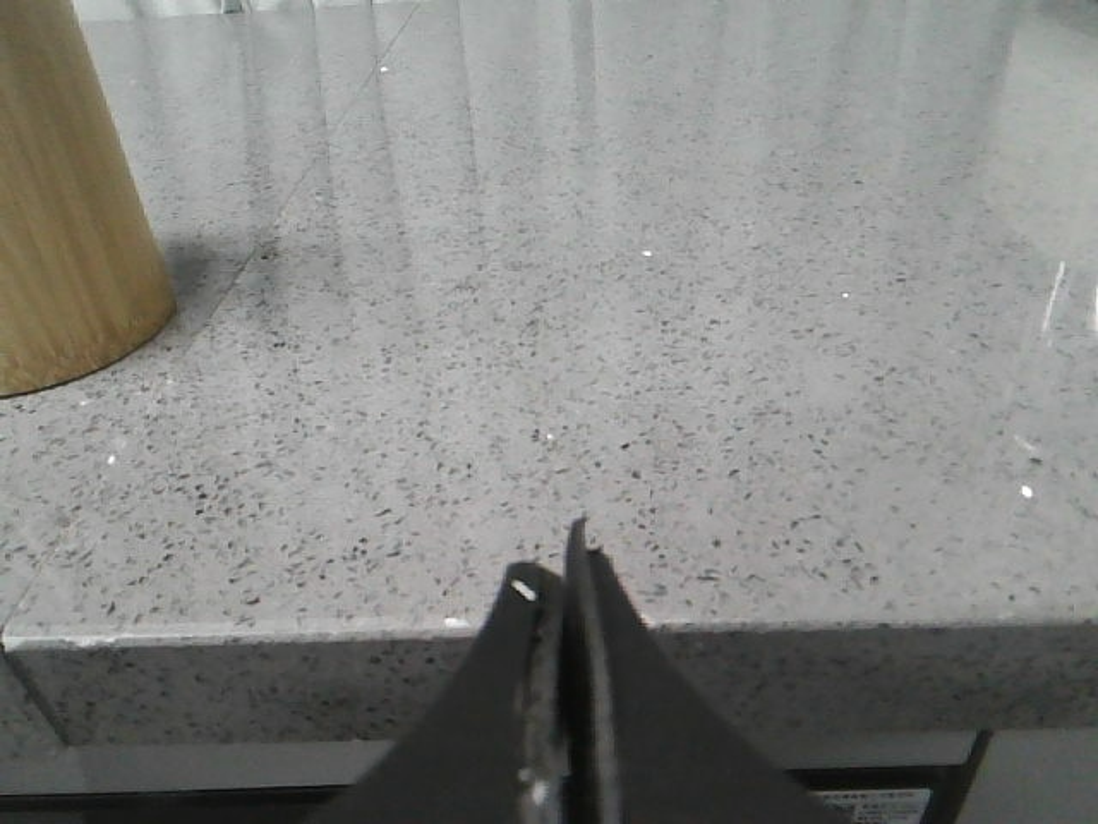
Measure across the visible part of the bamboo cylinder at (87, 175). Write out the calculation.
Physical size: about 9.2 cm
Opposite edges: (87, 48), (87, 373)
Size in pixels = 373 - 48 = 325 px
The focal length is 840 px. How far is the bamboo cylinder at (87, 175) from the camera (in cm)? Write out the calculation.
Distance from the camera = focal length * physical size / size in pixels = 840 * 9.2 / 325 = 23.8 cm
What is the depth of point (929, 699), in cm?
17.8
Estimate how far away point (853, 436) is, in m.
0.214
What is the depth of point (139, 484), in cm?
21.6
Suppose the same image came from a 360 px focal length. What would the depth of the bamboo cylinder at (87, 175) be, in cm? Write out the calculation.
Distance from the camera = focal length * physical size / size in pixels = 360 * 9.2 / 325 = 10.2 cm
